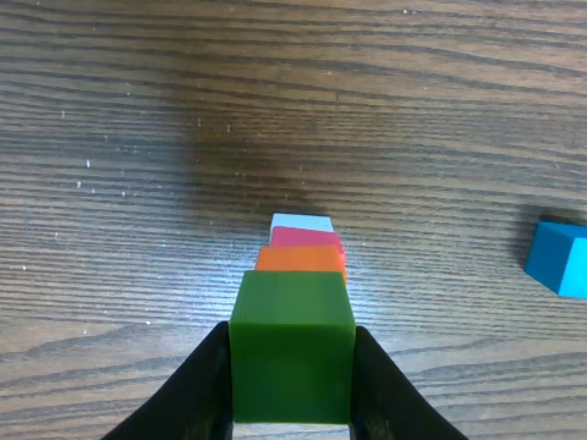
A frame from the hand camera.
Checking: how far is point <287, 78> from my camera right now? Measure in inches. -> Approximately 6.7 in.
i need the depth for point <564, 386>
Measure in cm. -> 20.4 cm from the camera.
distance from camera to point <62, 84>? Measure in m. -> Its depth is about 0.172 m.
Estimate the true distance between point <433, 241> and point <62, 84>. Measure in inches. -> Approximately 7.1 in.
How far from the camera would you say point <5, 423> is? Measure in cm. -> Maybe 21.2 cm.
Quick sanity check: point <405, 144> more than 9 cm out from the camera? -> Yes.
